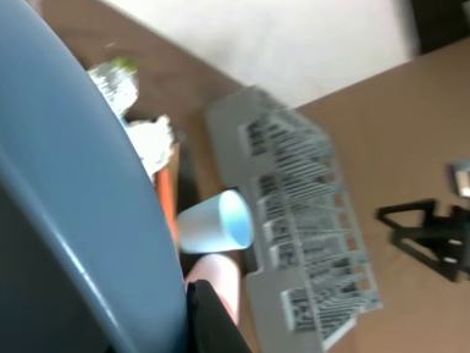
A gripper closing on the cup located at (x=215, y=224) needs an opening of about 6.3 cm.
